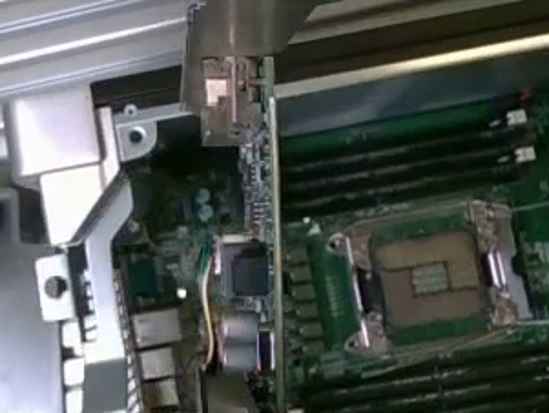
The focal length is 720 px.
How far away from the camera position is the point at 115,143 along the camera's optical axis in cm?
25.8

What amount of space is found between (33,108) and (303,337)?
0.681 feet

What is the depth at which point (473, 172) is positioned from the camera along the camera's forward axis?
1.348 feet

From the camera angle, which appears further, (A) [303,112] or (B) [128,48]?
(B) [128,48]

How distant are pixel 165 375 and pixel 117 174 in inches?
5.86

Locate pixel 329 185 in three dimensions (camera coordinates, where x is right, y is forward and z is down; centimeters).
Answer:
(2.9, 40.8, -1.2)

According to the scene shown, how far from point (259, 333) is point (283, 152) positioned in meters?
0.271

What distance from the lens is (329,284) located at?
1.327 feet

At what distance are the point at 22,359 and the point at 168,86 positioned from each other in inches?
8.90

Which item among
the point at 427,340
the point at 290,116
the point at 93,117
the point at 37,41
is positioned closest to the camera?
the point at 93,117

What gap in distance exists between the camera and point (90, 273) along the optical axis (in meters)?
0.267

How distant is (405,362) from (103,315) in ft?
0.640

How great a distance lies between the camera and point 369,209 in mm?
409

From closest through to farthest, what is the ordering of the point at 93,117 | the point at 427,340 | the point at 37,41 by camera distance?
the point at 93,117 < the point at 427,340 < the point at 37,41

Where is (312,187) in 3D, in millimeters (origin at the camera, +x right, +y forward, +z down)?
(20, 407, -11)

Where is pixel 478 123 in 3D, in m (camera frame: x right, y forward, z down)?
(0.112, 0.413, -0.046)

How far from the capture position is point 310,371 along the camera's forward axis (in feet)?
1.314

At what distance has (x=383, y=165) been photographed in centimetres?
41.0

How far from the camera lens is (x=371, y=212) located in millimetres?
409

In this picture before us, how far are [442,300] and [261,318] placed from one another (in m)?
0.277

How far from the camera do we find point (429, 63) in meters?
0.264

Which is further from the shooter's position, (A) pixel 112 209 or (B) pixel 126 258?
(B) pixel 126 258

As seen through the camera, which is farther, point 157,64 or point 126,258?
point 157,64
